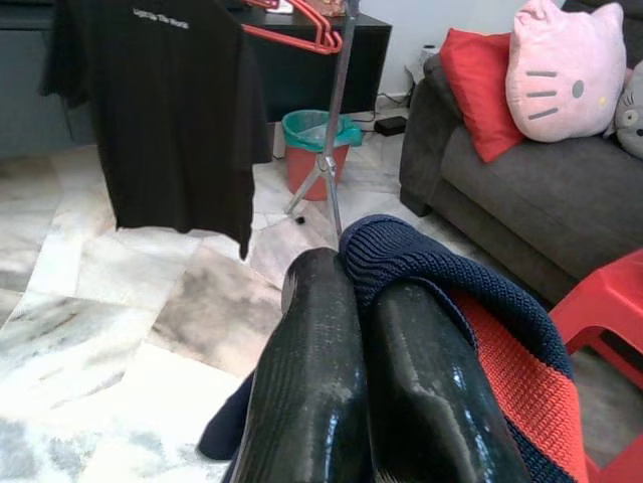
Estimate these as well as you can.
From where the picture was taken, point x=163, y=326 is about 102.5 centimeters away.
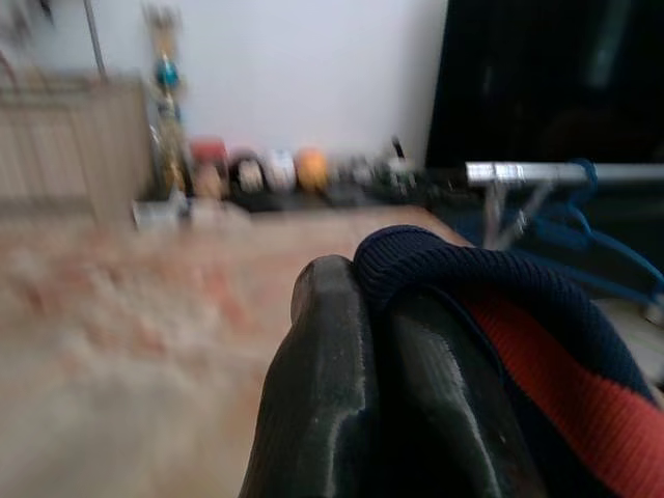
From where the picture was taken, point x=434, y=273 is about 7.1 centimeters away.
